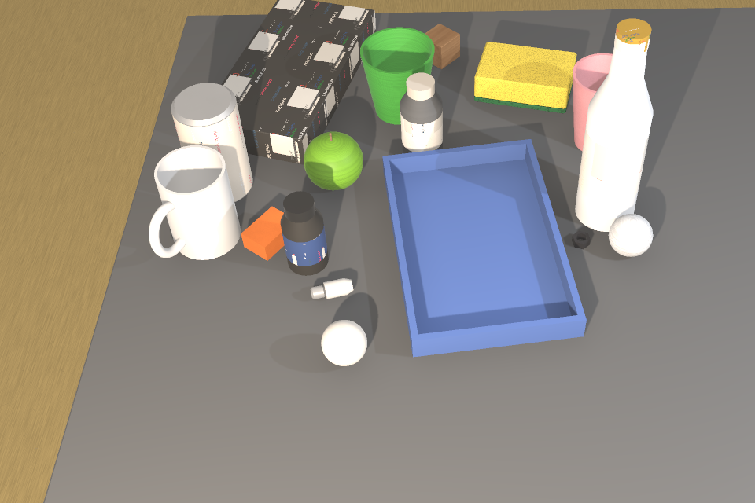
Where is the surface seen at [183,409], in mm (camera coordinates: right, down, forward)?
(-177, 145, 923)

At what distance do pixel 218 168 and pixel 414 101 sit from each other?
0.710 feet

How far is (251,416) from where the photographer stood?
914mm

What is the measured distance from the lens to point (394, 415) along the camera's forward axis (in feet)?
2.974

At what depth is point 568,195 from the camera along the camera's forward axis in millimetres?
1073

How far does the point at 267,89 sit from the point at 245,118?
0.053 meters

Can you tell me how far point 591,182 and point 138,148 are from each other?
1728 mm

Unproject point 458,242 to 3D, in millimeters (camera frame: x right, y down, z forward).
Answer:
(83, -9, 1034)

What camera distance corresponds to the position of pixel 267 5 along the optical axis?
2.883m

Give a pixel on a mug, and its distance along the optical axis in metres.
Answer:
(198, 212), 0.990 metres

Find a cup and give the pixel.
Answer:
(394, 58)

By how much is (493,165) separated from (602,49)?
0.810 feet

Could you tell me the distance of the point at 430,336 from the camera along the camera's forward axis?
930mm

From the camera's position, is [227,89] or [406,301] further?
[227,89]

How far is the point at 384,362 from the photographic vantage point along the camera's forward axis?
94.5cm

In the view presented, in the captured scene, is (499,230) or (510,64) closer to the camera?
(499,230)

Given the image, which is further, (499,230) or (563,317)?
(499,230)

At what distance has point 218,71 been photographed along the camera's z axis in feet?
4.084

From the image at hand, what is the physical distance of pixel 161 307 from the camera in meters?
1.003
